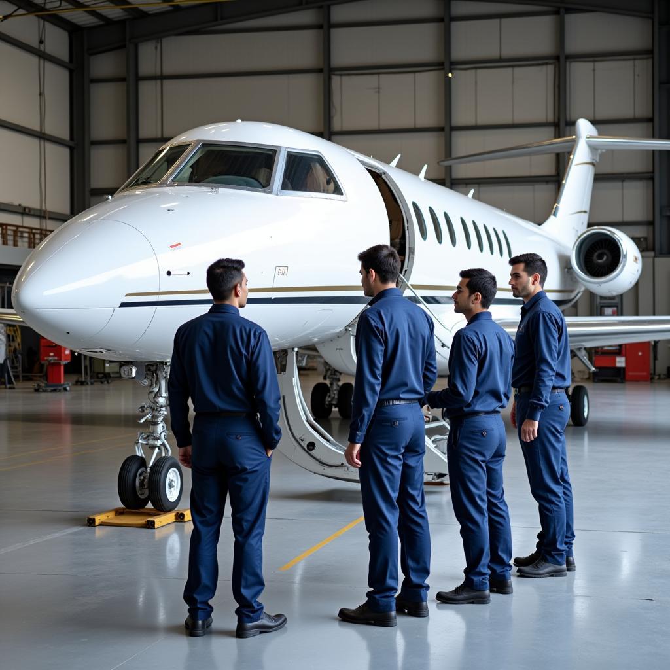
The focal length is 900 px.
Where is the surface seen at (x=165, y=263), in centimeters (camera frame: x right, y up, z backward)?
(-121, 51, -646)

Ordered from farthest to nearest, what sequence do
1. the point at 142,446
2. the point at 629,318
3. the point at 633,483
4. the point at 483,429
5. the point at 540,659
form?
the point at 629,318
the point at 633,483
the point at 142,446
the point at 483,429
the point at 540,659

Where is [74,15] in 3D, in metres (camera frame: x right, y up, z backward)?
(-9.00, 11.03, -31.12)

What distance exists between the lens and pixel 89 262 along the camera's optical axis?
6.15 meters

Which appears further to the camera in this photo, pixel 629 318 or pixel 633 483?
pixel 629 318

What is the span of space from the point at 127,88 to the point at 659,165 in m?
18.3

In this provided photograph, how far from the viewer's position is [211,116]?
31422 millimetres

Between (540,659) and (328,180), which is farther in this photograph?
(328,180)

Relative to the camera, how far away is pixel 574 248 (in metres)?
16.6

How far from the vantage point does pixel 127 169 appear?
106 ft

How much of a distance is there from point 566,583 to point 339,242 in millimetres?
3761

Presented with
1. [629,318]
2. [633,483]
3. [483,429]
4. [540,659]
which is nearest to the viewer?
[540,659]

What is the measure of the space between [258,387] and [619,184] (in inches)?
1079

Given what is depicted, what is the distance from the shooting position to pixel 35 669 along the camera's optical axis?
3.97 meters

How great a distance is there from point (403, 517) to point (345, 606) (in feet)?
2.10

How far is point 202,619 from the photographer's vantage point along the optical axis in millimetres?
4387

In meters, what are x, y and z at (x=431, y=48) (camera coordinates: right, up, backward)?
(3.22, 9.54, -30.05)

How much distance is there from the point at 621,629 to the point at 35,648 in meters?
2.83

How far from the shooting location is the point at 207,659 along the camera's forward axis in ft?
13.4

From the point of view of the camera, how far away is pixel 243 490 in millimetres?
4324

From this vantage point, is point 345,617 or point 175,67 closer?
point 345,617

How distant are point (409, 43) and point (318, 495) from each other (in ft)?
81.0

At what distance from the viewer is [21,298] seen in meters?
6.04
